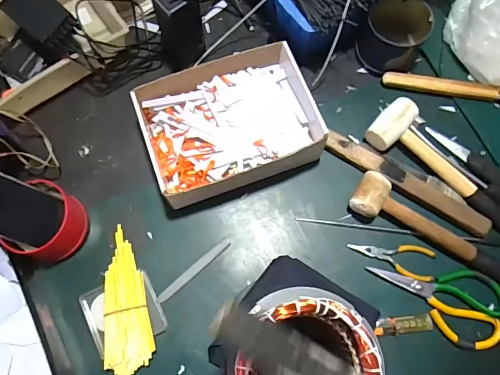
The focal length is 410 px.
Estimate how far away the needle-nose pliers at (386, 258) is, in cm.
57.8
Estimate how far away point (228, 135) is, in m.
0.577
